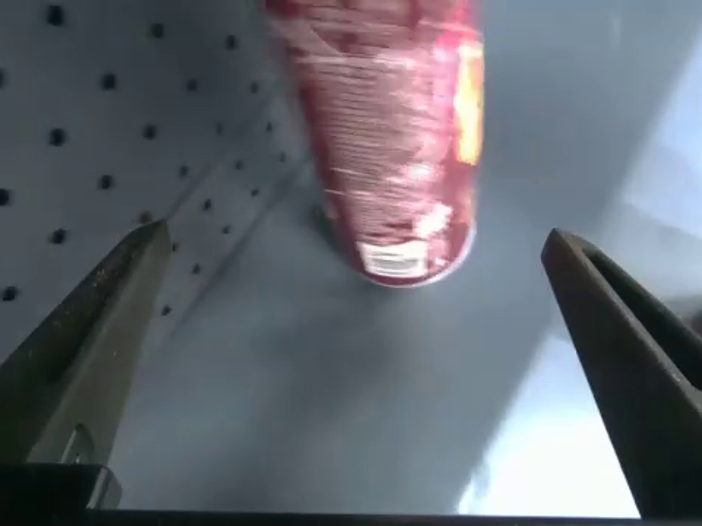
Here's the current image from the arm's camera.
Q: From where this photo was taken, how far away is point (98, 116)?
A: 6.0in
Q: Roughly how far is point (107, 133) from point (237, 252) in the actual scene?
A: 4.0in
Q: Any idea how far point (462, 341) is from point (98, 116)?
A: 6.6in
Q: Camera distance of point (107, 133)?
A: 6.2in
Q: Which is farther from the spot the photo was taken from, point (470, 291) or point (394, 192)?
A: point (470, 291)
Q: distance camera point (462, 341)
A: 8.4in
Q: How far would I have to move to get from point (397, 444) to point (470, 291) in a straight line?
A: 3.0in
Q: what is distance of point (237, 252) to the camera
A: 9.8in
